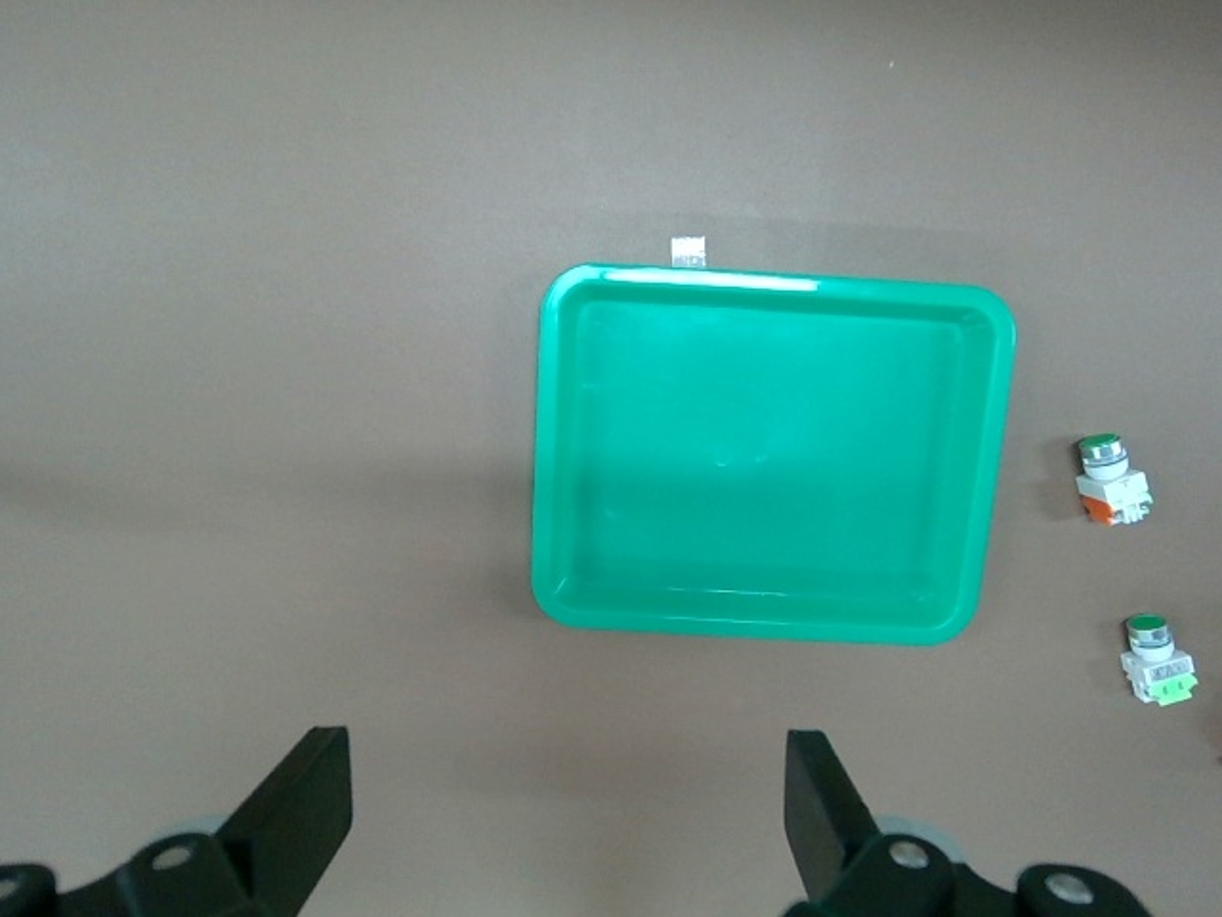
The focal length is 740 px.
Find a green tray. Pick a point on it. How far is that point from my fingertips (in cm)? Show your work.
Where the fingertips would meet: at (570, 746), depth ≈ 16.4 cm
Green tray: at (545, 459), depth ≈ 53.2 cm
Ahead = object depth - fingertip depth = 53.2 - 16.4 = 36.8 cm
Right of the fingertips ≈ -4.1 cm
Down from the fingertips ≈ -6.7 cm
Straight-line distance = sqrt(ahead^2 + right^2 + down^2) = sqrt(36.8^2 + (-4.1)^2 + (-6.7)^2) = 37.6 cm
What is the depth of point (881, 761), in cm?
61.7
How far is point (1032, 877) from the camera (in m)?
0.099
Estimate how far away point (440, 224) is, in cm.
52.9
